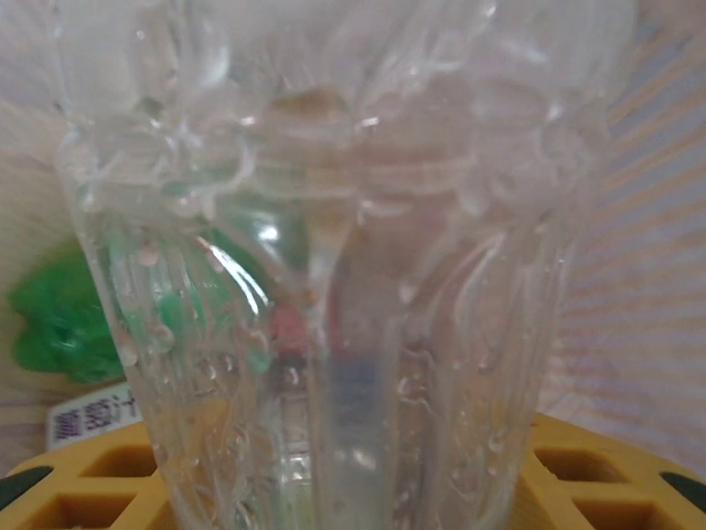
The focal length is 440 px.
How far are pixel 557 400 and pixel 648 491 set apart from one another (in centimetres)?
31.9

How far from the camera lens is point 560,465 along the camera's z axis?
0.235ft

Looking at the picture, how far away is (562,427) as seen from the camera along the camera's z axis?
7.6 cm

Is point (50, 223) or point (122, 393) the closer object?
point (50, 223)

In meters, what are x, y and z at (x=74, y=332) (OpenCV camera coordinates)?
(-0.127, 0.032, 0.198)

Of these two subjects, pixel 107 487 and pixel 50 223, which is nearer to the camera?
pixel 107 487

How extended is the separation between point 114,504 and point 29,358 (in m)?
0.189

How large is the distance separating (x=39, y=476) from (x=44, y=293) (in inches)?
6.76

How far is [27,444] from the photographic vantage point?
21.3 centimetres

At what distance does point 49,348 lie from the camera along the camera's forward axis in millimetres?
198

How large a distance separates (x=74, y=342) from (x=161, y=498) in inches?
6.78

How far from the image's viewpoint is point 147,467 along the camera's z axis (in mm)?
73

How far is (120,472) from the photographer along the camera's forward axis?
7.2cm

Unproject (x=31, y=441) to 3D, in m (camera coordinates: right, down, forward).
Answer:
(-0.160, 0.089, 0.216)

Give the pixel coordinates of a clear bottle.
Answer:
[330, 277]

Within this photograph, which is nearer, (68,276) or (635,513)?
(635,513)

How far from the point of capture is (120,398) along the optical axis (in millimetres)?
222

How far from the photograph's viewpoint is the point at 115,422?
0.217 m
